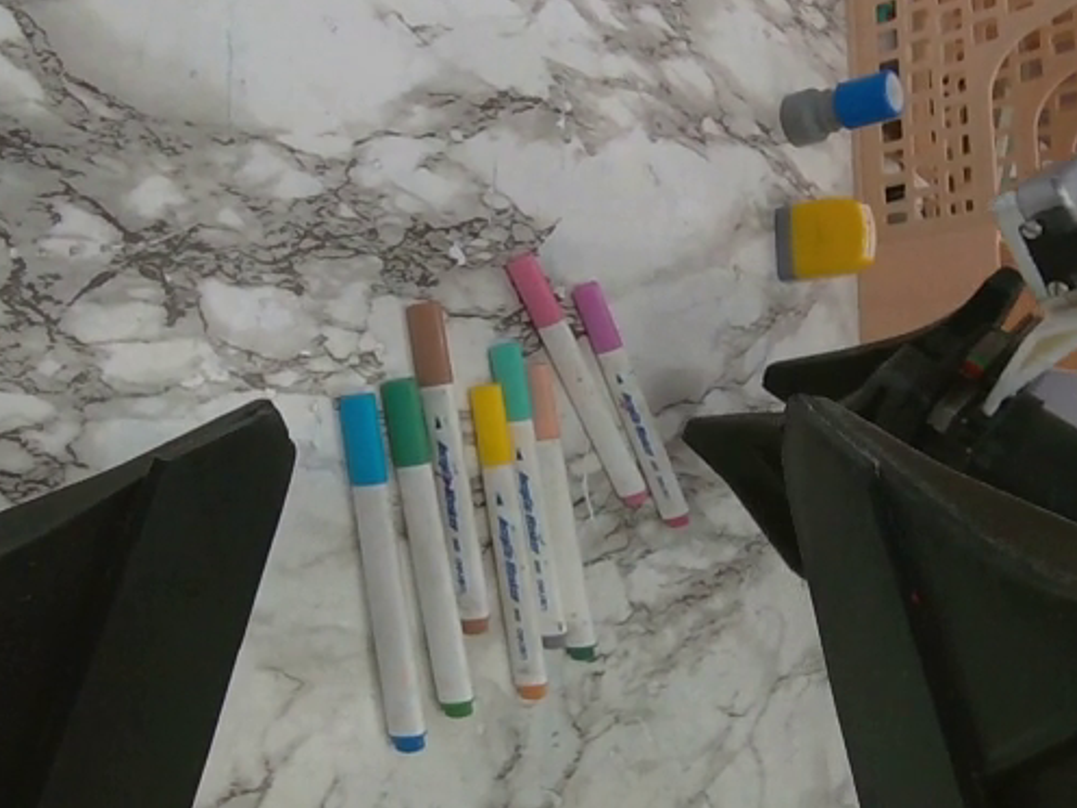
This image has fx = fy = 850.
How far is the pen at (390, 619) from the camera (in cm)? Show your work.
Real size ~ 12.2 cm
Opposite edges: (355, 397), (411, 753)
Size in pixels = sqrt((411 - 355)**2 + (753 - 397)**2) = 360 px
Depth = focal length * real size / size in pixels = 850 * 12.2 / 360 = 28.8 cm
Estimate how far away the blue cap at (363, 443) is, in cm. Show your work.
Real size ~ 3.0 cm
Opposite edges: (355, 396), (370, 484)
Size in pixels = sqrt((370 - 355)**2 + (484 - 396)**2) = 89 px
Depth = focal length * real size / size in pixels = 850 * 3.0 / 89 = 28.7 cm
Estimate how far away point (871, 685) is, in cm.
11.0
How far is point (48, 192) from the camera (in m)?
0.23
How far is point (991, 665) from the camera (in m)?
0.08
